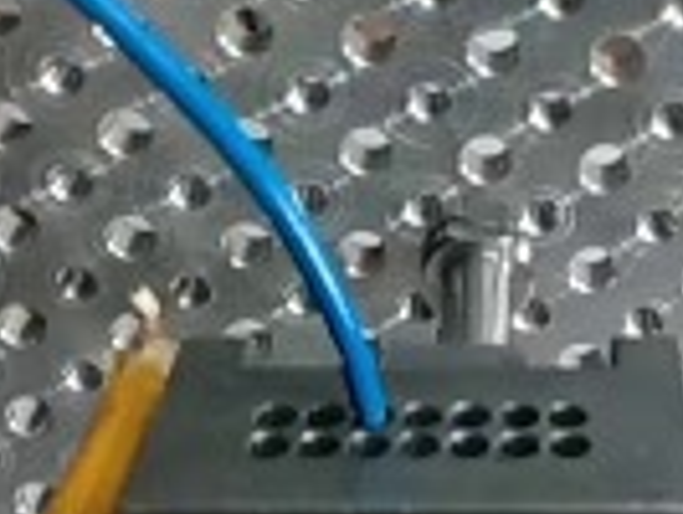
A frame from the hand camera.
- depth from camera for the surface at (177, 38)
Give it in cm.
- Maybe 25.3 cm.
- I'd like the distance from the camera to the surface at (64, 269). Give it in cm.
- The depth is 28.0 cm.
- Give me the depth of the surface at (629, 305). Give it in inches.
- Depth: 10.6 in.
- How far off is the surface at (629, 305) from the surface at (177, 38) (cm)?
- The distance is about 9.0 cm.
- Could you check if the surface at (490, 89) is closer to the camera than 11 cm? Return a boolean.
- False
